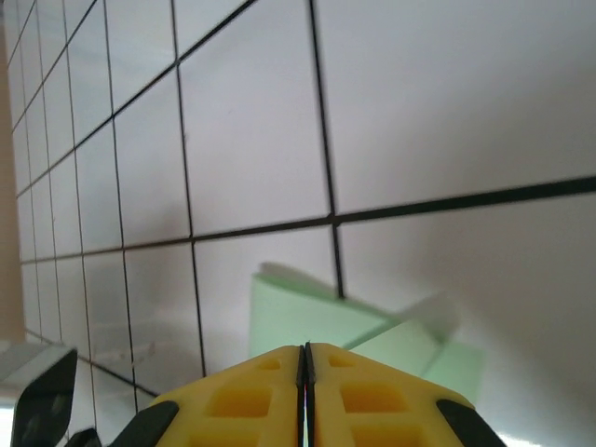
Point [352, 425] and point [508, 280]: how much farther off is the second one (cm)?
3.7cm

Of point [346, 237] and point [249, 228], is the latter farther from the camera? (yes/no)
yes

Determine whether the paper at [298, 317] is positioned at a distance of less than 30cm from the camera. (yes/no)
yes

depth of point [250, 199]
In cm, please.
16.6cm

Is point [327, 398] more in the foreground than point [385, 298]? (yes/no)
yes

